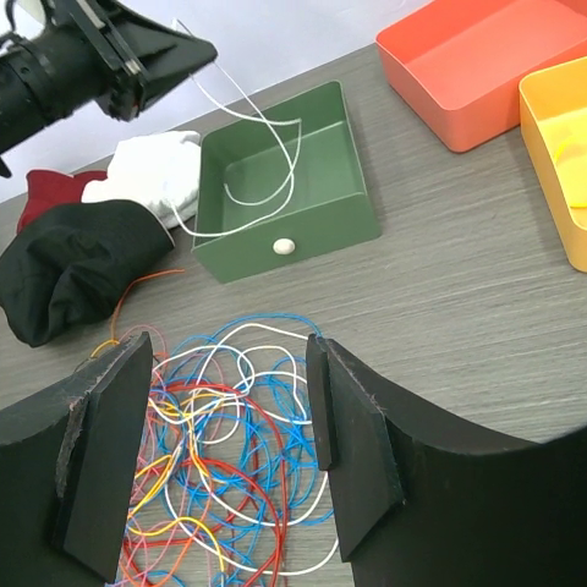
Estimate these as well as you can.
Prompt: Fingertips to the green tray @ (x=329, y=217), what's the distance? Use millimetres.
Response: 327

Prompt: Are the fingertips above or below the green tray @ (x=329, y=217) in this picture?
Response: below

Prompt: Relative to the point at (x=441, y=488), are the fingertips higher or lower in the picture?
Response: higher

